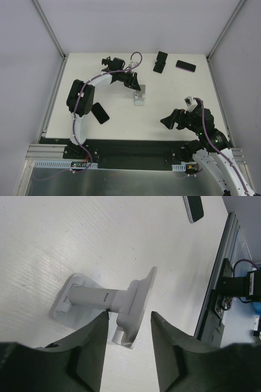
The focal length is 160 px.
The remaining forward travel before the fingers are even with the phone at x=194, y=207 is 33.5 cm.
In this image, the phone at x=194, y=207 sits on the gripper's right.
